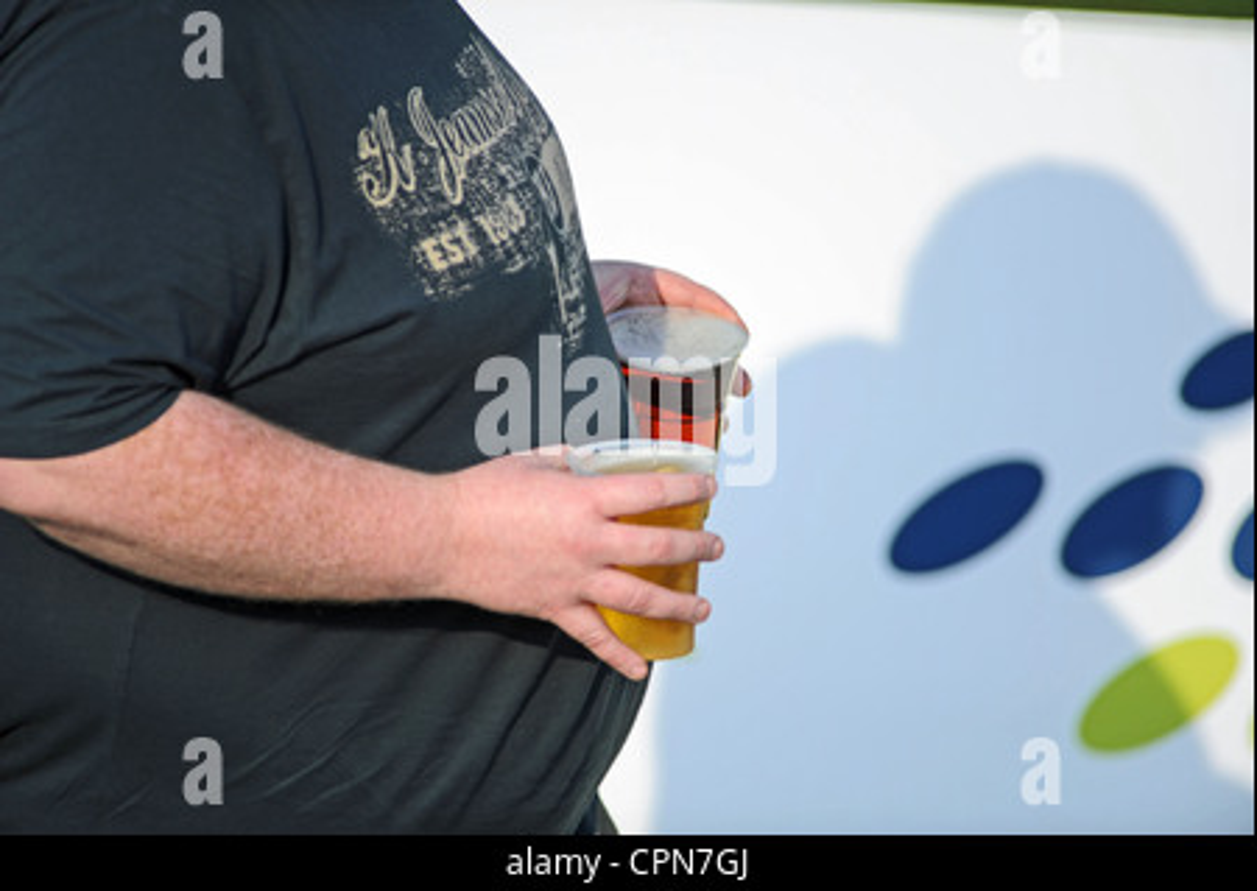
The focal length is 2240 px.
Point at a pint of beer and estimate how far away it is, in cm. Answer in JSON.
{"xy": [671, 518], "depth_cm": 141.6}
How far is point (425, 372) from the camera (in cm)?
138.5
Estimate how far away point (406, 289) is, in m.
1.353
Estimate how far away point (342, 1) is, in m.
1.376
